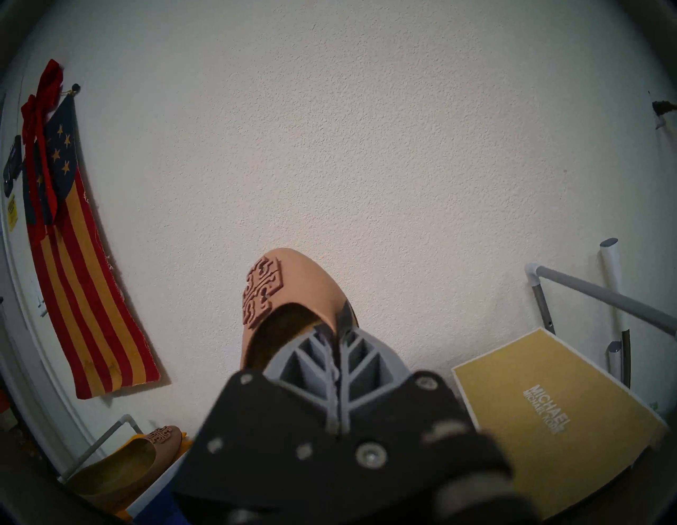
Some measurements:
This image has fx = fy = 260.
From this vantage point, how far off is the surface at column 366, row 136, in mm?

Roughly 375 millimeters from the viewpoint.

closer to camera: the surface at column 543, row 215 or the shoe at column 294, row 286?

The shoe at column 294, row 286 sits closer.

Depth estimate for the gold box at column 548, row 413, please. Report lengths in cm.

Approximately 19.7 centimeters.

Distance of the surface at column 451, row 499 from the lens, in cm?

The surface at column 451, row 499 sits about 3.8 centimeters away.

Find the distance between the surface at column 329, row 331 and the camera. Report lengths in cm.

Depth: 11.5 centimeters.

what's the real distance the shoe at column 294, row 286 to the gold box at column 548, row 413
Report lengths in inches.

I get 10.5 inches.

